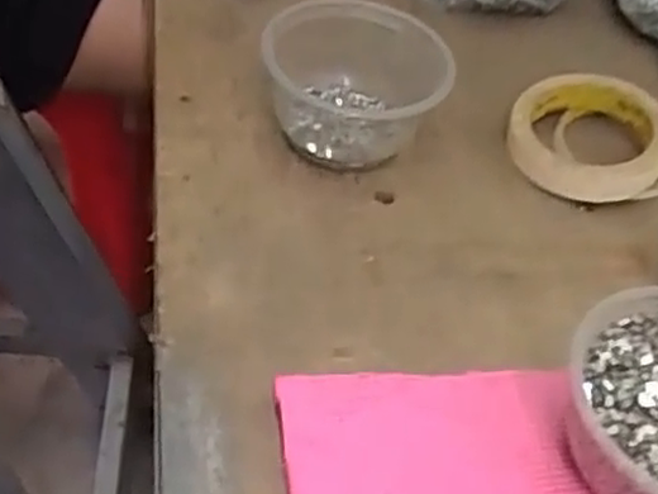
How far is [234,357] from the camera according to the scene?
455 mm

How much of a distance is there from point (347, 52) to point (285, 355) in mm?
220

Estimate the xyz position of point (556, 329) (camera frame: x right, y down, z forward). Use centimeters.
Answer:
(12.2, 4.5, 48.9)

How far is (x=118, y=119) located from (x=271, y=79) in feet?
1.949

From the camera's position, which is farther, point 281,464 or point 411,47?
point 411,47

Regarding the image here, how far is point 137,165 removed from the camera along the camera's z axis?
113.2 cm

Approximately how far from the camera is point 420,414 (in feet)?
1.438

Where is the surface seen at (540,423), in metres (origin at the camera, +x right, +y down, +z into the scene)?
(0.104, 0.087, 0.447)

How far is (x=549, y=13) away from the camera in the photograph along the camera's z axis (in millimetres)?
693

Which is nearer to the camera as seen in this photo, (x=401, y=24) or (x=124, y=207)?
(x=401, y=24)

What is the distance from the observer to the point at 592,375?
40.9 cm

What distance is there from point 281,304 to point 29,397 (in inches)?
32.13

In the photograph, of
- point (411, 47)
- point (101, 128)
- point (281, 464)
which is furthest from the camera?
point (101, 128)

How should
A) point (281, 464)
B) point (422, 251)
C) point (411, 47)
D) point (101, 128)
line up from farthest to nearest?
point (101, 128), point (411, 47), point (422, 251), point (281, 464)

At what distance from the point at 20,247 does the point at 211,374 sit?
0.551 metres

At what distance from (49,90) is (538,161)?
25.49 inches

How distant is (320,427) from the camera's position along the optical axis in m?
0.428

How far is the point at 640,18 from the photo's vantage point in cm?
67.4

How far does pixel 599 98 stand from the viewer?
1.989 feet

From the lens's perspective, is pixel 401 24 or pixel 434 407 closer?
pixel 434 407

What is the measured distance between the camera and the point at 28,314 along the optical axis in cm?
102.8

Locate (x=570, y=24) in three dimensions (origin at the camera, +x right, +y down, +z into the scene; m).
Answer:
(0.184, -0.171, 0.696)

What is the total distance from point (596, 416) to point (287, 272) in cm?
18.1
